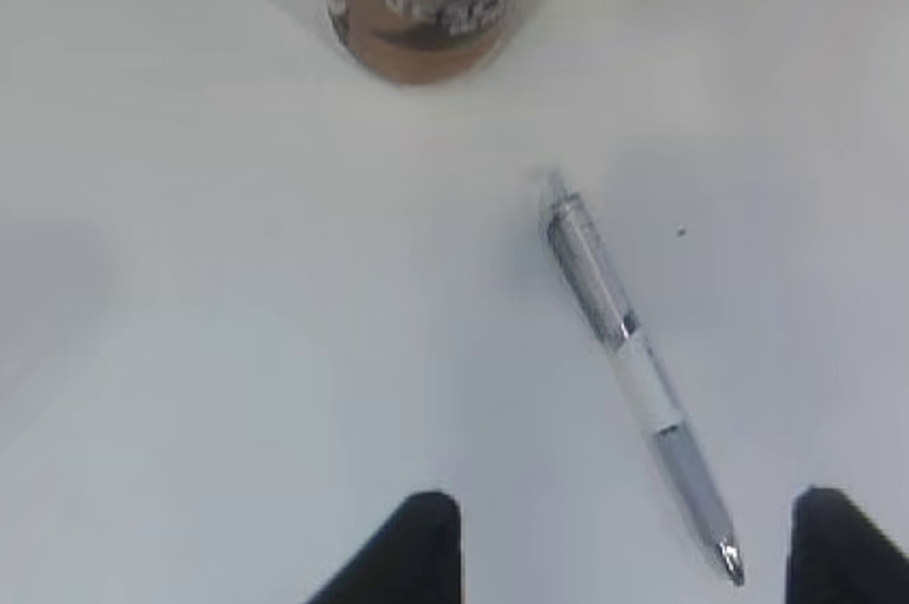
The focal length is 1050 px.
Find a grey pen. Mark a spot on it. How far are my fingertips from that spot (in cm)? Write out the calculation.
Where the fingertips would meet: pixel (628, 566), depth ≈ 12.0 cm
Grey pen: pixel (571, 232), depth ≈ 34.5 cm
Forward = object depth − fingertip depth = 34.5 − 12.0 = 22.5 cm
Right of the fingertips ≈ -1.5 cm
Down from the fingertips ≈ -5.0 cm
Straight-line distance = √(forward² + right² + down²) = √(22.5² + (-1.5)² + (-5.0)²) = 23.1 cm
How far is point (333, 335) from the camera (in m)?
0.328
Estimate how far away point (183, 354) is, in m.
0.316
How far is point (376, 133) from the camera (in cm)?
34.5
